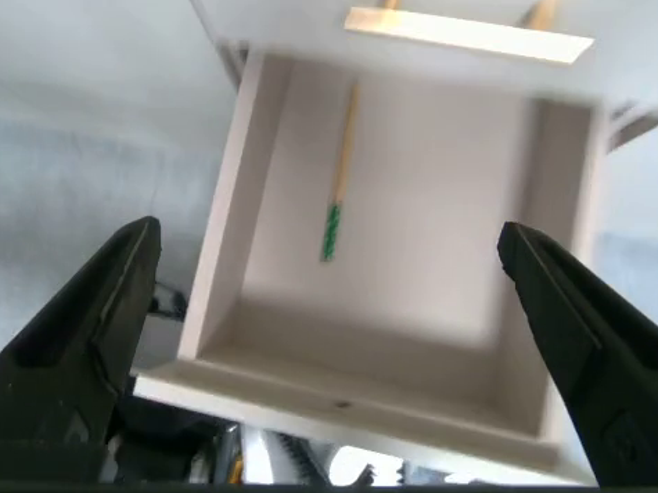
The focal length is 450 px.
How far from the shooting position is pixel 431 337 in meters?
0.544

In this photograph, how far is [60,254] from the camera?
0.940 meters

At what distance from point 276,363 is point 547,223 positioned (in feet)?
1.056

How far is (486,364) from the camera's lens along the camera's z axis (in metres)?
0.538

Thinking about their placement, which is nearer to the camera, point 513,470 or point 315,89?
point 513,470

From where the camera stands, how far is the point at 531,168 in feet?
1.740

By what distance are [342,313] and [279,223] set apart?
0.457 feet

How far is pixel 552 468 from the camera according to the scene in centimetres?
37.7

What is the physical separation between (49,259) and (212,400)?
2.554 ft

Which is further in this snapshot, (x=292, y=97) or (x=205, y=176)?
(x=205, y=176)

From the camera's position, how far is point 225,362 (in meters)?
0.450

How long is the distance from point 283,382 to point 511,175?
1.167ft

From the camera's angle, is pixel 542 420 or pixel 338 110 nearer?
pixel 542 420

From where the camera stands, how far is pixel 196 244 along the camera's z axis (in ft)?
3.054

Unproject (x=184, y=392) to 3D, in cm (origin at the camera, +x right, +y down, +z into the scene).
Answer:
(-11.9, 12.1, 36.5)

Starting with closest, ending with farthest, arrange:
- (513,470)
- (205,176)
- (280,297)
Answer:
(513,470), (280,297), (205,176)

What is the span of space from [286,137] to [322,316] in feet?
0.760

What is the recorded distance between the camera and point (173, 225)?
934mm

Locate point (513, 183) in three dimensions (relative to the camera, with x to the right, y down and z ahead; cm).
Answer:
(21.5, -7.4, 54.4)

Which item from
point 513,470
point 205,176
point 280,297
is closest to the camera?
point 513,470

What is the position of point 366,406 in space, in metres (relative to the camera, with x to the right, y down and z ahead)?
(0.033, 0.144, 0.410)

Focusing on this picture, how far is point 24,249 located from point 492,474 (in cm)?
100.3

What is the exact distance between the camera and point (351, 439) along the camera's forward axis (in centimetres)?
36.1
